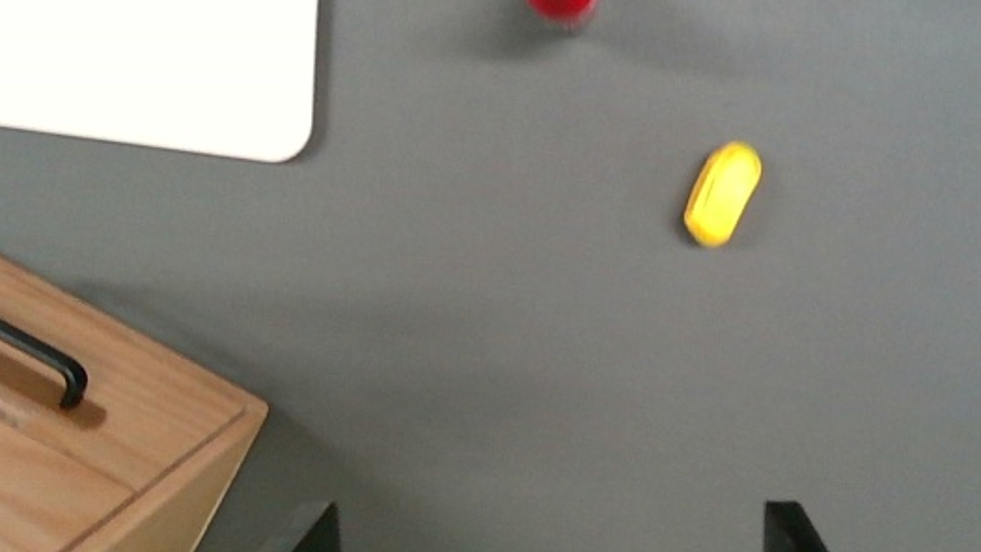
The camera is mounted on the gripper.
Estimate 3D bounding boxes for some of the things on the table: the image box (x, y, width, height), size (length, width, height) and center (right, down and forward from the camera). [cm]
1. yellow plastic object: [684, 142, 79, 106], [8.0, 4.0, 4.7], [17.8, -6.7, 54.8] cm

